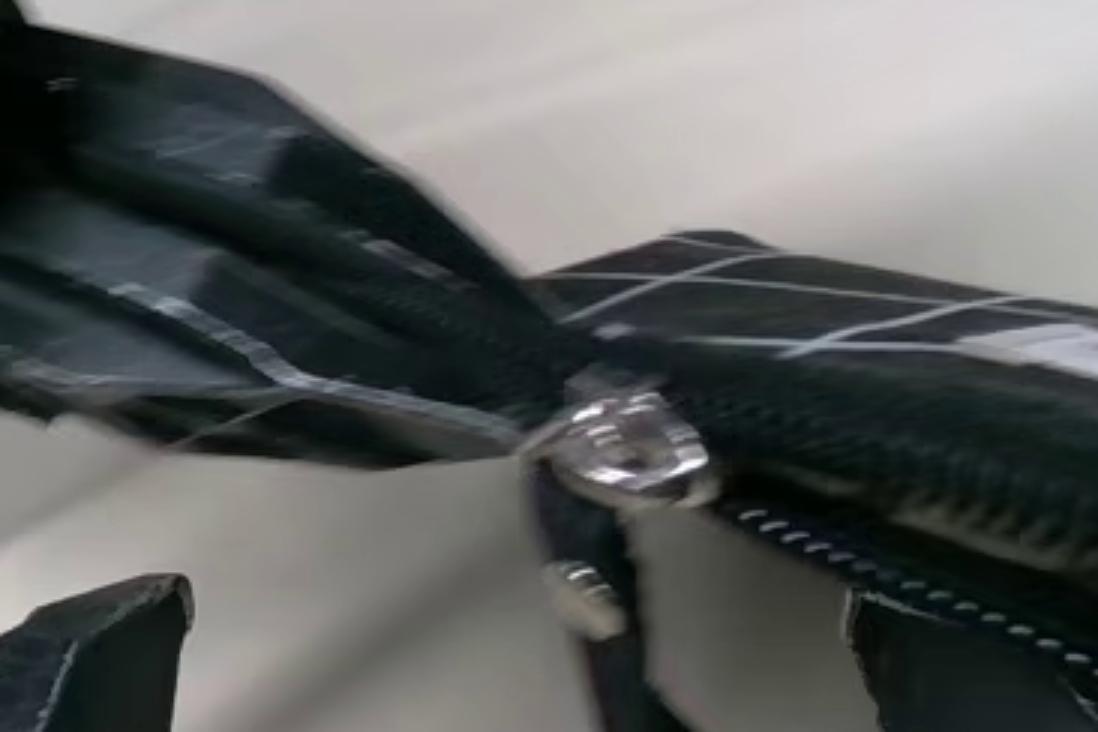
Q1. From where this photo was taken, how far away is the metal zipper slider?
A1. 8.9 cm

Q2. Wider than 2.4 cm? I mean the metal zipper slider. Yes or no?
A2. no

